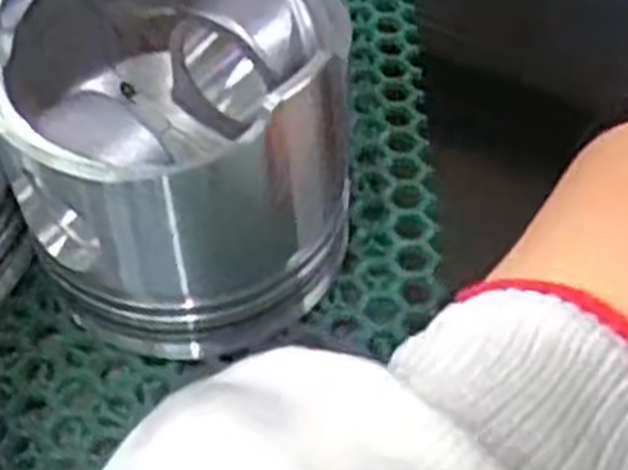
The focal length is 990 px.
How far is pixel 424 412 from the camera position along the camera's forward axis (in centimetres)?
15.7

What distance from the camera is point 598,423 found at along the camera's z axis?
17.5 cm

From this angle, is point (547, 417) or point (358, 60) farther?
point (358, 60)

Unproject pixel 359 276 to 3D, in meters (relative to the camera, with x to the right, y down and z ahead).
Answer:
(0.013, 0.012, 0.292)

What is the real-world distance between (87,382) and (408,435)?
142 millimetres

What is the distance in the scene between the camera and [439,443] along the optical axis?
151mm

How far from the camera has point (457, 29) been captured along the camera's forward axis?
3.792 feet

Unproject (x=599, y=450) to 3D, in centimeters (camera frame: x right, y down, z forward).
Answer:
(4.8, 3.6, 17.0)

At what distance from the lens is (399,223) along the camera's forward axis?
0.988ft

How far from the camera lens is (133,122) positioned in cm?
23.6

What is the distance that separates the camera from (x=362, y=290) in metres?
0.289

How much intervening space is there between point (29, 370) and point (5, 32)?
0.092 metres

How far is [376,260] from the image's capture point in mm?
295

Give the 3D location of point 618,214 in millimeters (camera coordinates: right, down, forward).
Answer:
(72, -5, 235)

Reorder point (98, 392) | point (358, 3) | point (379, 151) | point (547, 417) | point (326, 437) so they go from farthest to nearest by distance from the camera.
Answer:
point (358, 3)
point (379, 151)
point (98, 392)
point (547, 417)
point (326, 437)

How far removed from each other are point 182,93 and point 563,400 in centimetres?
15.7

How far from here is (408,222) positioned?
11.87 inches

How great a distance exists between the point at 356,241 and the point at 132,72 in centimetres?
8.5

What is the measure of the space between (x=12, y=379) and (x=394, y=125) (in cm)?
14.3

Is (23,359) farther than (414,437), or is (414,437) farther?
(23,359)

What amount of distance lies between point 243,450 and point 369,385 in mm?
24

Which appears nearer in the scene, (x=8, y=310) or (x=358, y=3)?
(x=8, y=310)

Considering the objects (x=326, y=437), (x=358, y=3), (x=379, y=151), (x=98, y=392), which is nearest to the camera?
(x=326, y=437)
